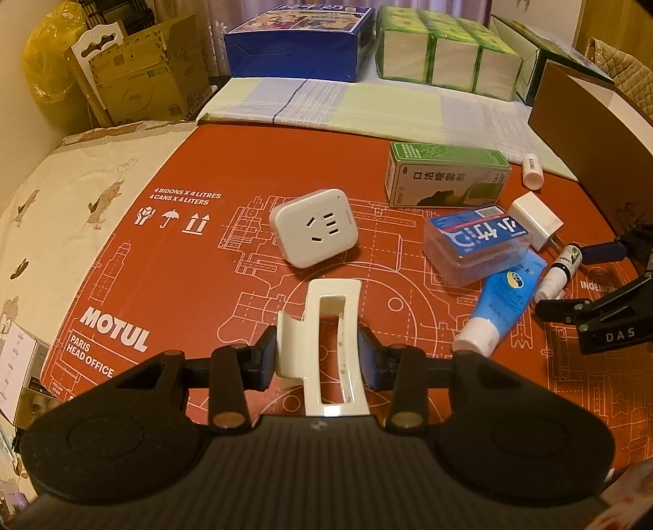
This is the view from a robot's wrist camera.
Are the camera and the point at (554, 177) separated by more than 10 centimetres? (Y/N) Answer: Y.
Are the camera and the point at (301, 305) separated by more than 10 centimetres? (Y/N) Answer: Y.
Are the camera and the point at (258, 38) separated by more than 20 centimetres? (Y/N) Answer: Y.
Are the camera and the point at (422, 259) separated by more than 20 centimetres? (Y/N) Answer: Y.
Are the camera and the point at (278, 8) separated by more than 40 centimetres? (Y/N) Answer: Y.
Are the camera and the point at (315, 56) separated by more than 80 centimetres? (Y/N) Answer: N.
